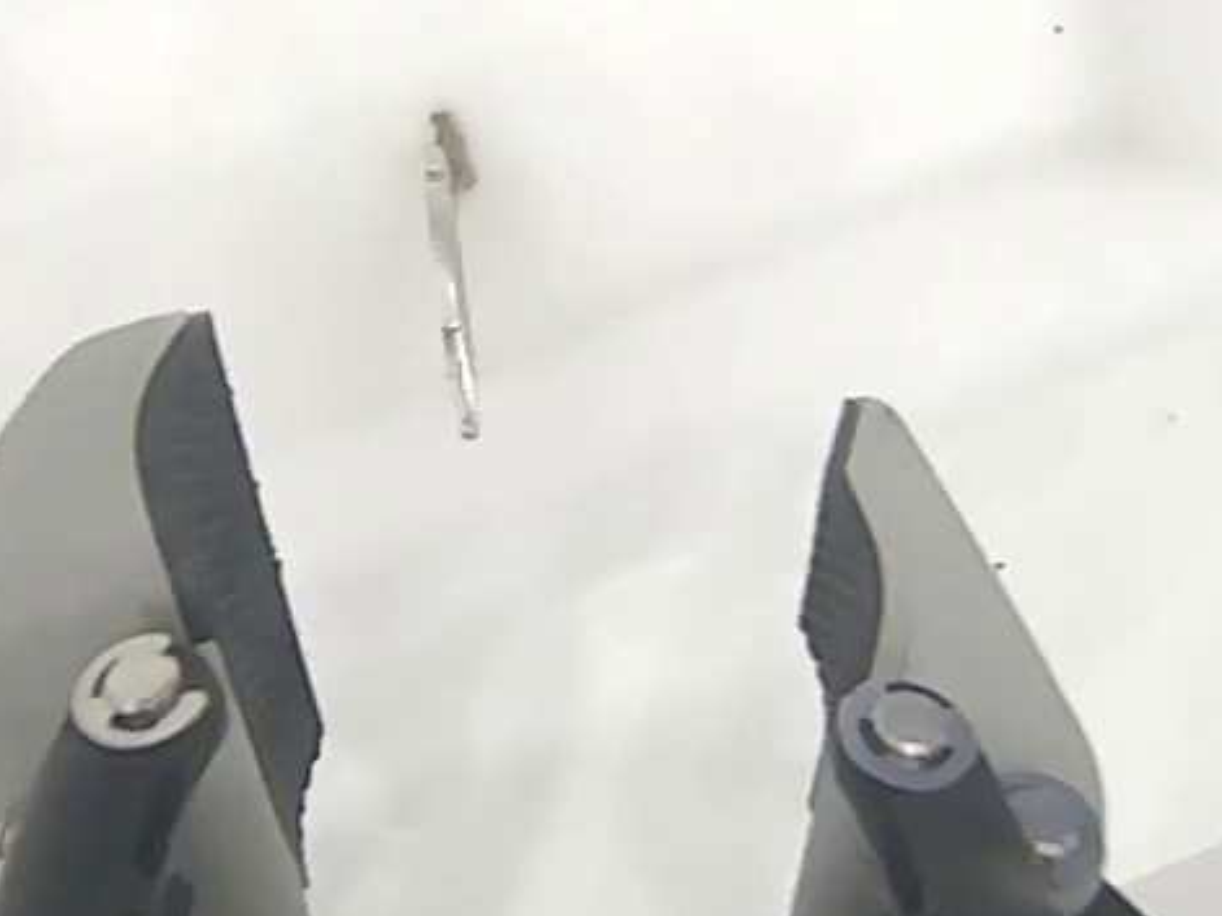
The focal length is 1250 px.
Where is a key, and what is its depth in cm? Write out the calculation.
Location: (450, 263)
Edge pixels: (448, 110), (455, 413)
Apparent size = √((455 − 448)² + (413 − 110)²) = 303 px
Actual size ≈ 4.9 cm
Depth = focal length × actual size / apparent size = 1250 × 4.9 / 303 = 20.2 cm
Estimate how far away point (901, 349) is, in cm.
22.7
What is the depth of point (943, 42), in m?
0.201
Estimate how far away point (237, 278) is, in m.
0.184
